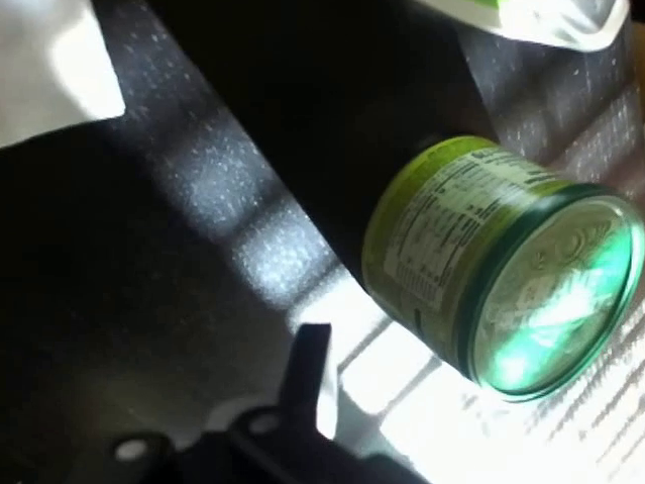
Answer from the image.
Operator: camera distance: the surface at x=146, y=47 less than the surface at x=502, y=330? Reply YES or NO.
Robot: YES
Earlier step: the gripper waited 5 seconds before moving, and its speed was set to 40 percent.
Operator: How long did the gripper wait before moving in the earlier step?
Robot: The gripper waited 5 seconds before moving.
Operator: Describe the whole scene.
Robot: The view shows a dark surface crossed by bands of very bright light and shadow. Several items are spread around it, some cut off by the frame, and part of the camera's own gripper shows in the foreground.
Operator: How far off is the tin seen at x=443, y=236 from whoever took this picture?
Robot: 255 millimetres
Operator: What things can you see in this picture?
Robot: I can see a green labelled can, a white object at the left edge, a white and green object at the top edge, and the dark gripper at the bottom.
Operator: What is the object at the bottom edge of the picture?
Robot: It is the black gripper, with one dark finger pointing upward.
